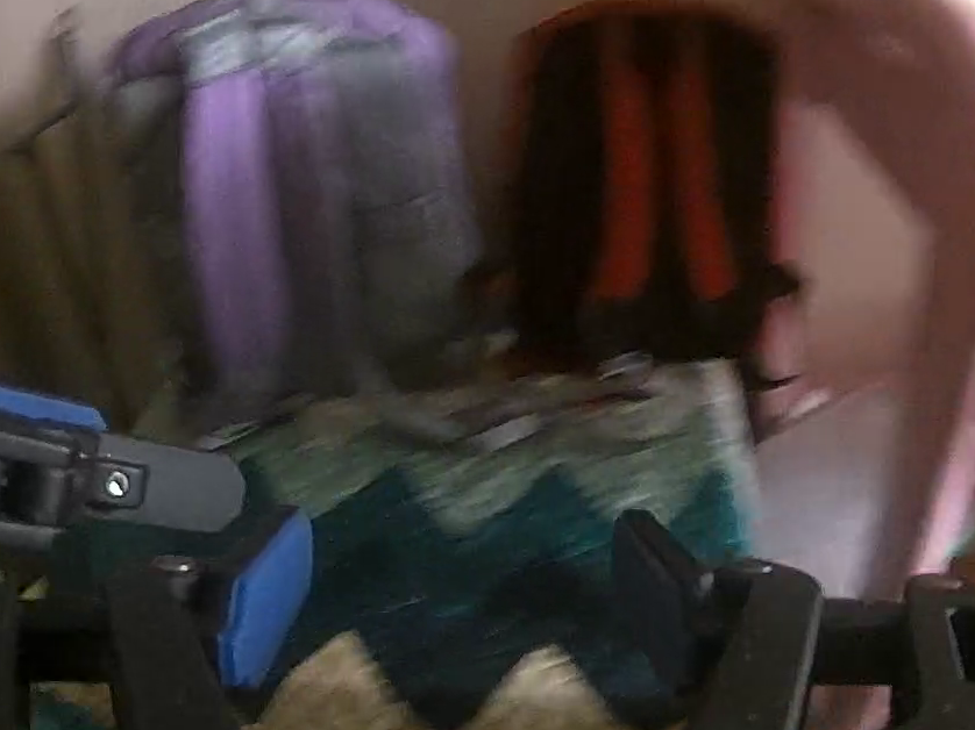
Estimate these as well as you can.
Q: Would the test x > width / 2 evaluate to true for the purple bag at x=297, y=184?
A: No
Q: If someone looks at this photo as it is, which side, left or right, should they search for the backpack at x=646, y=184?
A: Right
